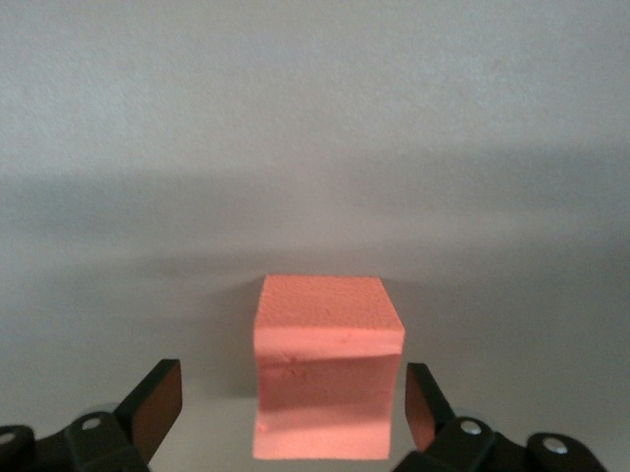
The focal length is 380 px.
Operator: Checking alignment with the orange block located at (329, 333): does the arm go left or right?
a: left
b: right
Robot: b
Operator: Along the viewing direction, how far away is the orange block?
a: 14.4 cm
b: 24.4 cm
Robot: a
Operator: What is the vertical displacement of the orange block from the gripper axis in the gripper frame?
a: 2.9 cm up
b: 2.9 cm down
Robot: a
